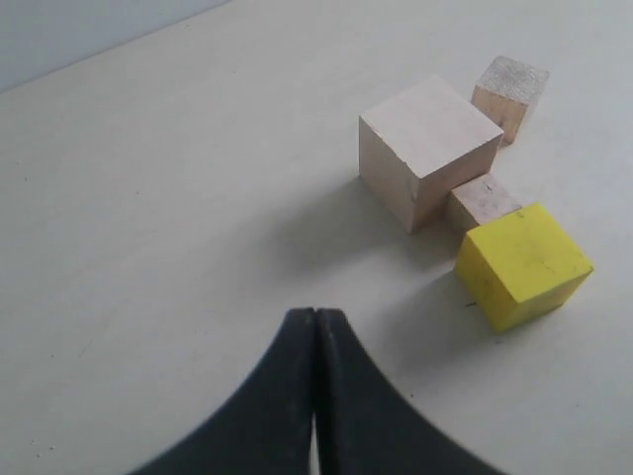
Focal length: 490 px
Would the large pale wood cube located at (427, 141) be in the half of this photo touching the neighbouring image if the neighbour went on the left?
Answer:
no
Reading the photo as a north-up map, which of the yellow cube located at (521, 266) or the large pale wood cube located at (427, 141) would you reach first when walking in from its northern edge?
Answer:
the large pale wood cube
